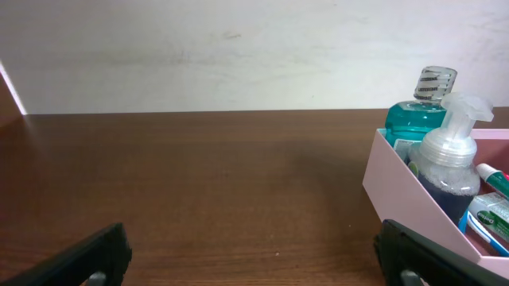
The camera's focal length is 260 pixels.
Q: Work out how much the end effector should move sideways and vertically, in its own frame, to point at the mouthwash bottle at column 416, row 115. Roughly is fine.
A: right: 18 centimeters, down: 3 centimeters
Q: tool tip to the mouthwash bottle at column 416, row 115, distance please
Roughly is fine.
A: about 27 centimeters
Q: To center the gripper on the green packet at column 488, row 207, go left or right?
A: right
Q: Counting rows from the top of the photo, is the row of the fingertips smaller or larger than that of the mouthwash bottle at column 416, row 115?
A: larger
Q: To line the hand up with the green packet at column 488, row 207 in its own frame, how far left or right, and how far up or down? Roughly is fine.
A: right: 27 centimeters, down: 13 centimeters
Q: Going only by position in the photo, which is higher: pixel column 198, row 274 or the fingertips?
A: the fingertips
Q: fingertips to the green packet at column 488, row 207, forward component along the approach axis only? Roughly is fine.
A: about 17 centimeters
